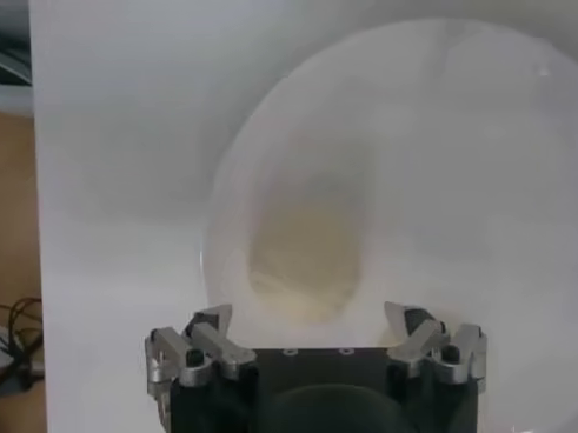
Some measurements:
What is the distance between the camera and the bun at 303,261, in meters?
0.282 meters
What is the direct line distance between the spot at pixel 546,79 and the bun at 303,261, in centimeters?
20.1 centimeters
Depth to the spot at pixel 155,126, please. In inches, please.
10.6 inches
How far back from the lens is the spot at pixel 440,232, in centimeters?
28.0 centimeters
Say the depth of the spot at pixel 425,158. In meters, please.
0.270 meters
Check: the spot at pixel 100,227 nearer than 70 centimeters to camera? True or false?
true
